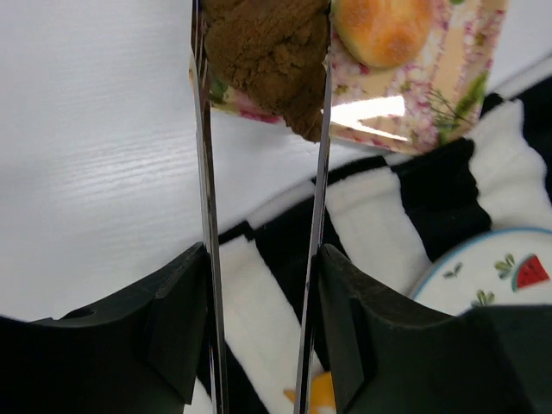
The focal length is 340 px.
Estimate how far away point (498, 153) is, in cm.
26.2
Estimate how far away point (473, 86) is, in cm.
25.4
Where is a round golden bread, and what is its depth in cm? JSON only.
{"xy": [384, 29], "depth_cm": 20.8}
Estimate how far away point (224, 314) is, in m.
0.258
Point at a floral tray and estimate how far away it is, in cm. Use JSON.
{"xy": [414, 113], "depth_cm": 25.8}
